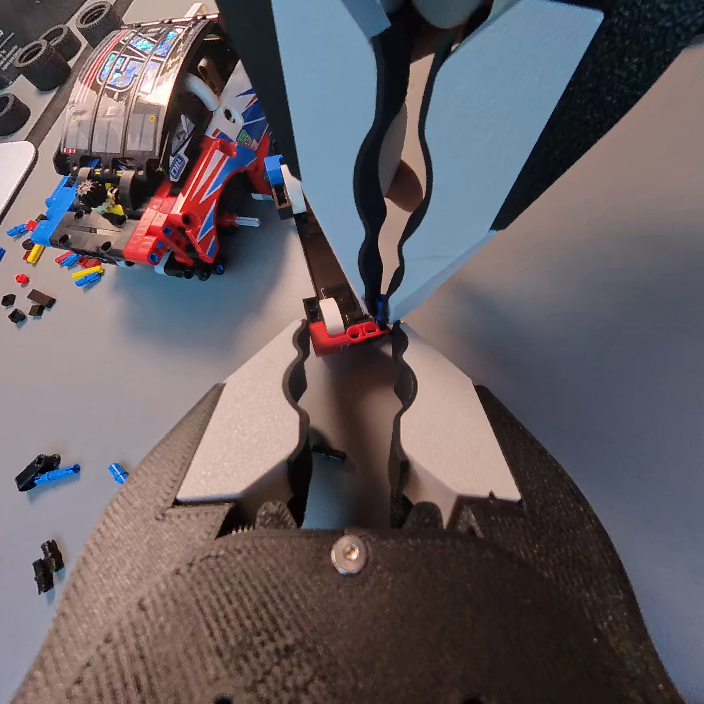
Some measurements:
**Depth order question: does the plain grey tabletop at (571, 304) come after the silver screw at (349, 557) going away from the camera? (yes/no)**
yes

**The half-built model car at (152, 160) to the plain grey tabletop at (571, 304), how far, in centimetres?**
As the crow flies, the half-built model car at (152, 160) to the plain grey tabletop at (571, 304) is 21.9 cm.

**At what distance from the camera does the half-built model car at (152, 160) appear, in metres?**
Relative to the camera, the half-built model car at (152, 160) sits at a depth of 0.149 m.

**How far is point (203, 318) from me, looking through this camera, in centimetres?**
Point (203, 318) appears at a camera distance of 18.5 cm.

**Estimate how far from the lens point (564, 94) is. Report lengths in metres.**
Seen from the camera, point (564, 94) lies at a depth of 0.057 m.

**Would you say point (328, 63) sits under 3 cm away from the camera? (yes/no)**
no

